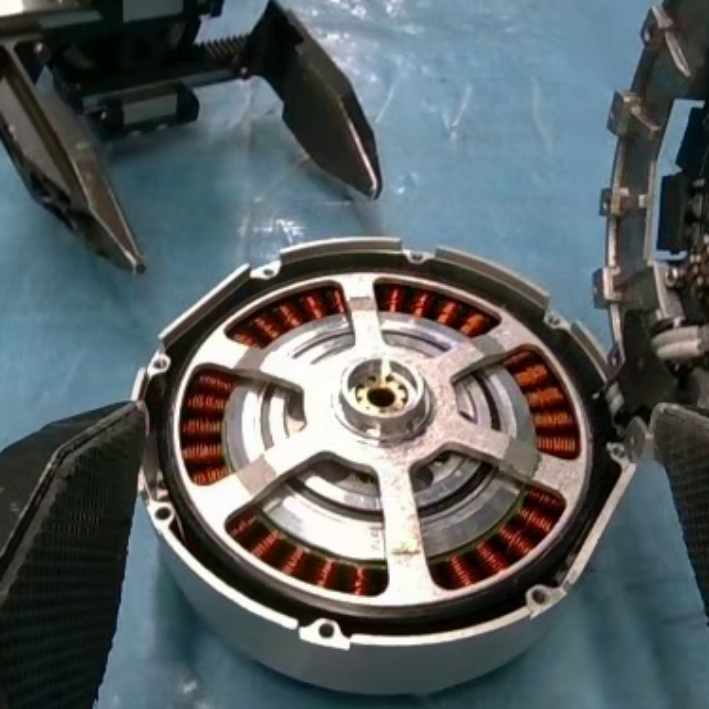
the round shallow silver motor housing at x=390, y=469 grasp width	3.5 in
